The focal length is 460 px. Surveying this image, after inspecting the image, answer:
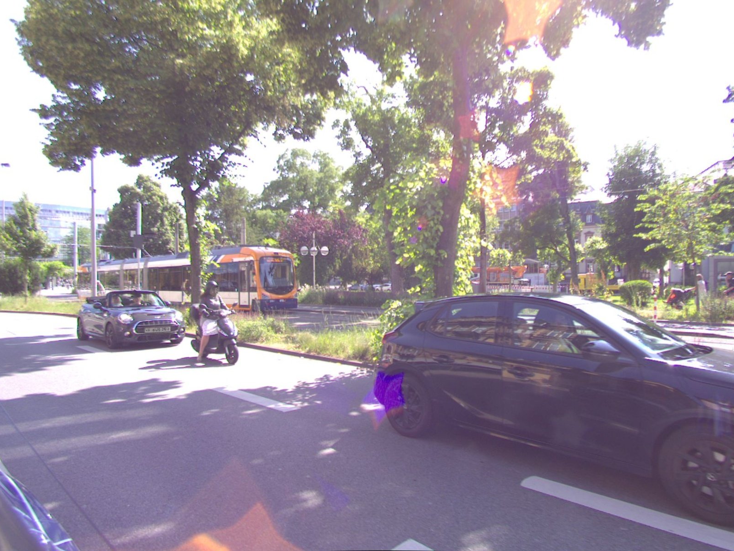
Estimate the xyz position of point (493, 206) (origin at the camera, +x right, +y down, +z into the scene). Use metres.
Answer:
(2.44, -1.28, 8.67)

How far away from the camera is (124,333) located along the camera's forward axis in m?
11.0

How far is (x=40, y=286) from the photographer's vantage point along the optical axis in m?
34.4

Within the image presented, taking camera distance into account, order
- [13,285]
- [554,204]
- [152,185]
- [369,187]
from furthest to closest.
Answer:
[152,185] > [554,204] > [13,285] > [369,187]

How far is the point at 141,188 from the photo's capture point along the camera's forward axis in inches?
2427

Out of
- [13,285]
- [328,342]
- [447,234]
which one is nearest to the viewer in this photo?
[447,234]

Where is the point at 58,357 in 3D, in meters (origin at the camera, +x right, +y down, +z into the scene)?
(-6.49, 1.67, 9.99)

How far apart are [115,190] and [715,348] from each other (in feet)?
226

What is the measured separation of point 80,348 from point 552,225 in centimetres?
3841

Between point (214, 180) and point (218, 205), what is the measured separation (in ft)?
99.0

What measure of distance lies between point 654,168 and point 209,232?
119ft

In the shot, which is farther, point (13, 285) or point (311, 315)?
point (13, 285)

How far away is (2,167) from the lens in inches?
1774

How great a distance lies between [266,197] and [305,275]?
2868 cm

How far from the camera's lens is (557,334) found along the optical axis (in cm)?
460

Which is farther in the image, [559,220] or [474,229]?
[559,220]

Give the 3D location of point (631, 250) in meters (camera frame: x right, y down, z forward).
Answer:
(23.41, -2.12, 39.43)

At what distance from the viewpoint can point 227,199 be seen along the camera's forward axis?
4532 centimetres

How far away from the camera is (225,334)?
901 cm

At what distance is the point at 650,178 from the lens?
35.8 meters

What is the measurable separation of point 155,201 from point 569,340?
63.3m

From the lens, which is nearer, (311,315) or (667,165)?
(311,315)

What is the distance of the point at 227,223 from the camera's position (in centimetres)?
4379
